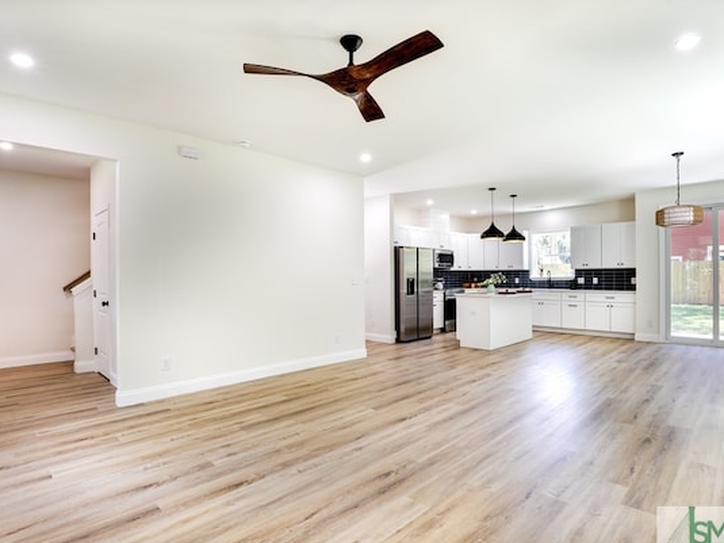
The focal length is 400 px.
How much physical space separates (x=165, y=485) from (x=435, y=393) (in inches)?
103

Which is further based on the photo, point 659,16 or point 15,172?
point 15,172

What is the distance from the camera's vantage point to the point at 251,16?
237 centimetres

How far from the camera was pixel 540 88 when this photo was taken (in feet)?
10.7

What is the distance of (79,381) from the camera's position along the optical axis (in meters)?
4.68

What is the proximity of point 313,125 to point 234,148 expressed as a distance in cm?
117

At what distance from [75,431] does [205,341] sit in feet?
4.61

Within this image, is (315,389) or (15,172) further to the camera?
(15,172)

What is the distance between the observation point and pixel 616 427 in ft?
10.6

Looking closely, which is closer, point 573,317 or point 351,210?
point 351,210

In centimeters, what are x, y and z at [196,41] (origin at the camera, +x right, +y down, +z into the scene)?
(-105, -146, 259)

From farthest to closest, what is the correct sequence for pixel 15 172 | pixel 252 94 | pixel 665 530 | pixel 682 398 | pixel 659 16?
pixel 15 172 → pixel 682 398 → pixel 252 94 → pixel 659 16 → pixel 665 530

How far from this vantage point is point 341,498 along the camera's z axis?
2226mm

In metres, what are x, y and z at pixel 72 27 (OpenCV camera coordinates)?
(-1.74, -1.46, 2.45)

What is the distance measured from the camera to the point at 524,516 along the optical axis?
204cm

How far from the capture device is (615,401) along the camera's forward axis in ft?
12.7

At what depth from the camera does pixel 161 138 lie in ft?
13.5

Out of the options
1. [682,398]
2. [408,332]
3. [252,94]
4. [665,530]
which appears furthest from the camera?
[408,332]

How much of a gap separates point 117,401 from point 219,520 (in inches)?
94.0

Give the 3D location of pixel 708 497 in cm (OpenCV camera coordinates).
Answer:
(190, 124, 220)

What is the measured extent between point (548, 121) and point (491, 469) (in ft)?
10.6

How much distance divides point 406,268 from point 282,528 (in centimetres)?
576

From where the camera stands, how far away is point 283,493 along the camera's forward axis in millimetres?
2289
